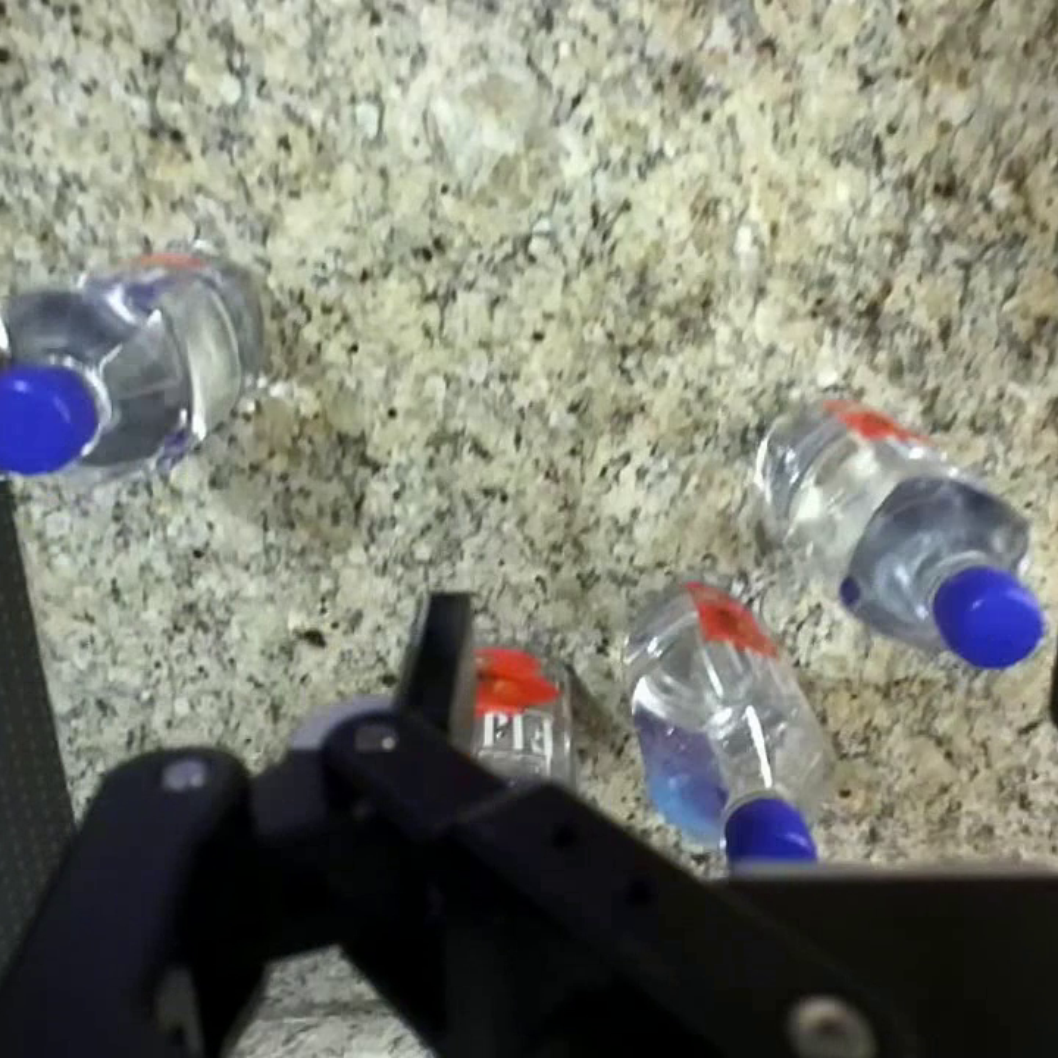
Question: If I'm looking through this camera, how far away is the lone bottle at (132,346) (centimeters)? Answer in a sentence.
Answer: It's 33.2cm away.

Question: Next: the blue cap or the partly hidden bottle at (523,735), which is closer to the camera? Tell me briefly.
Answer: The blue cap, by the look of it.

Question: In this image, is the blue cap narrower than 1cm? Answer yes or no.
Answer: no

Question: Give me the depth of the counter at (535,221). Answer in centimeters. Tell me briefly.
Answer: Roughly 46.3cm from the viewpoint.

